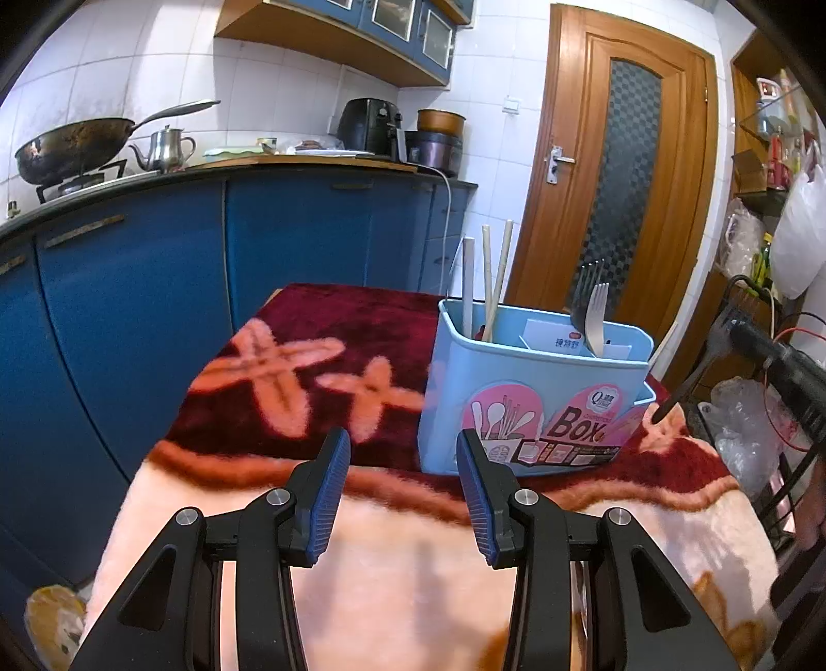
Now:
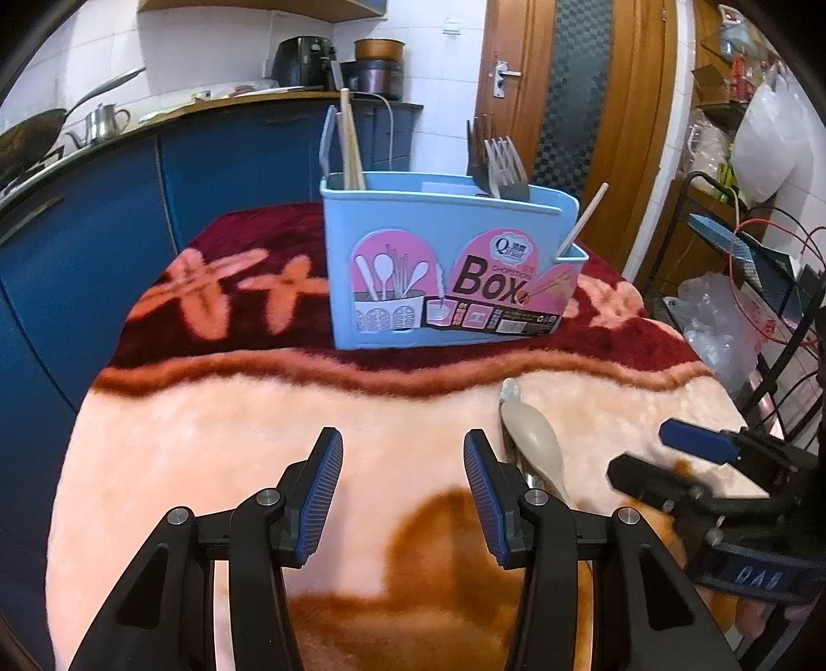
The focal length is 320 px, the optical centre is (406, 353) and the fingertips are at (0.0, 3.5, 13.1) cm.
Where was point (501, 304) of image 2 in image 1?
[581, 443]
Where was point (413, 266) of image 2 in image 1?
[521, 414]
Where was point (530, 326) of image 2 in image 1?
[597, 458]
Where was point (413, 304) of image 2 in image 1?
[510, 444]
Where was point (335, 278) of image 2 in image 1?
[444, 413]
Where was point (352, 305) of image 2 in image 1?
[455, 440]
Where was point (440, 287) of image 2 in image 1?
[538, 432]
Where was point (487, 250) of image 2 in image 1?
[584, 402]
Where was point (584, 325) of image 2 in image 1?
[635, 448]
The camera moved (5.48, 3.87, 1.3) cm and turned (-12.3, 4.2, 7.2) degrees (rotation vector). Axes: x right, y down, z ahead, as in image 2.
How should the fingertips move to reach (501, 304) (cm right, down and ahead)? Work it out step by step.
Same point in image 1: (581, 443)
Lens distortion: too large to triangulate
Depth ≈ 21.1 cm
Right of the camera ≈ 6.6 cm
Down from the camera ≈ -3.3 cm
Offset = (right, down, depth) - fingertips = (6.6, -3.3, 21.1) - (0.0, 3.5, 13.1) = (6.6, -6.8, 8.0) cm
Between the fingers? no
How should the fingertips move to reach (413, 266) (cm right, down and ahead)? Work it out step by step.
Same point in image 1: (521, 414)
Lens distortion: too large to triangulate
Depth ≈ 17.9 cm
Right of the camera = (x - centre x) · depth / focal length = (413 - 406) · 17.9 / 320 = 0.4 cm
Down from the camera = (y - centre y) · depth / focal length = (266 - 353) · 17.9 / 320 = -4.9 cm
Offset = (right, down, depth) - fingertips = (0.4, -4.9, 17.9) - (0.0, 3.5, 13.1) = (0.4, -8.4, 4.8) cm
Between the fingers? no
